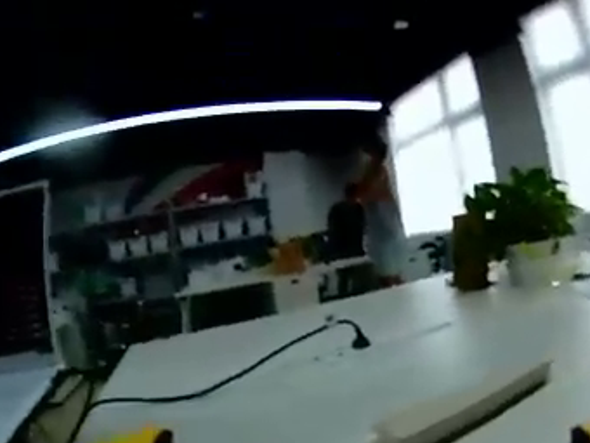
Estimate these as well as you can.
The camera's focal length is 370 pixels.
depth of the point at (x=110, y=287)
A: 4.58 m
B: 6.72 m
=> A: 4.58 m
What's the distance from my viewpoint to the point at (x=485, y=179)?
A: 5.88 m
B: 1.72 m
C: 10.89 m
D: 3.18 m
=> D: 3.18 m
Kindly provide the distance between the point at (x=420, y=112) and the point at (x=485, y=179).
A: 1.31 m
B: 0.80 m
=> A: 1.31 m
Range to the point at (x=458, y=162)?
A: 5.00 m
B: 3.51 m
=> B: 3.51 m
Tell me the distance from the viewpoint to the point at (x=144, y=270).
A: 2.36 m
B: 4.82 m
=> B: 4.82 m
